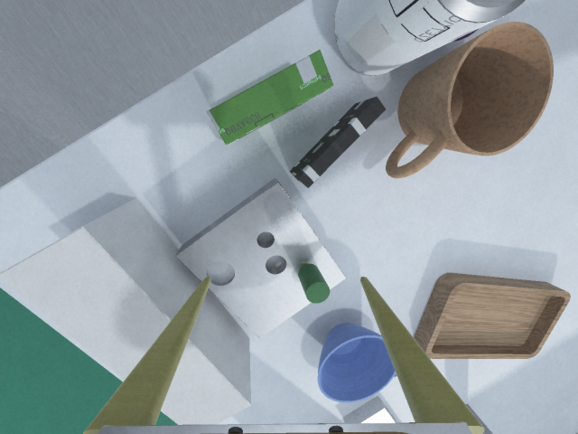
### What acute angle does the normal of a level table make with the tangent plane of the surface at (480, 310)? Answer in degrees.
90 degrees

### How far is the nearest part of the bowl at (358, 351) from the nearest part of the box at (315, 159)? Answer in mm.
165 mm

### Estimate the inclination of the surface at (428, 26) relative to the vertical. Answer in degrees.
0 degrees

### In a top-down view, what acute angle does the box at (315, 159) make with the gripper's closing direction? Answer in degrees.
45 degrees

